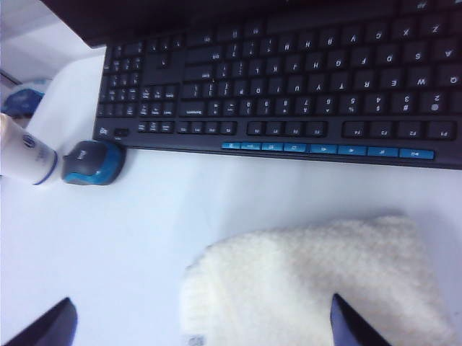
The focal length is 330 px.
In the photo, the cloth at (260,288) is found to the right of the gripper.
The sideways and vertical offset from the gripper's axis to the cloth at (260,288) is 2 centimeters to the right and 10 centimeters down.
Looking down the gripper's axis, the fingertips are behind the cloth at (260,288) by 8 centimeters.
